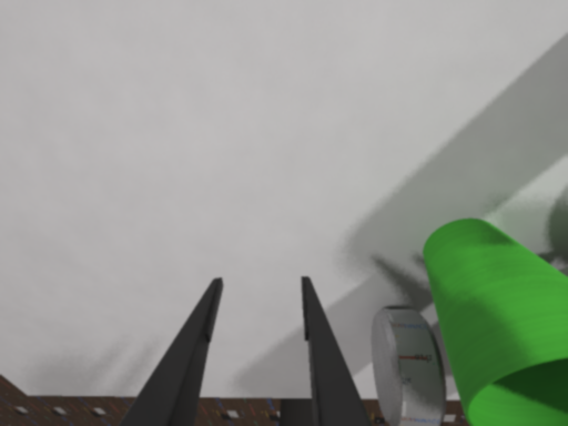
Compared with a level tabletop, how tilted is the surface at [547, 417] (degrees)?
85 degrees

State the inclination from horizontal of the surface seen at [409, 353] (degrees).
70 degrees

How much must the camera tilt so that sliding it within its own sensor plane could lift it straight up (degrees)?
57 degrees

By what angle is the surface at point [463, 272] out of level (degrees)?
82 degrees

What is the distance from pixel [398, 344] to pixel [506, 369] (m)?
0.09 m

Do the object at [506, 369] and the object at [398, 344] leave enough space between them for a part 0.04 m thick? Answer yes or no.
no

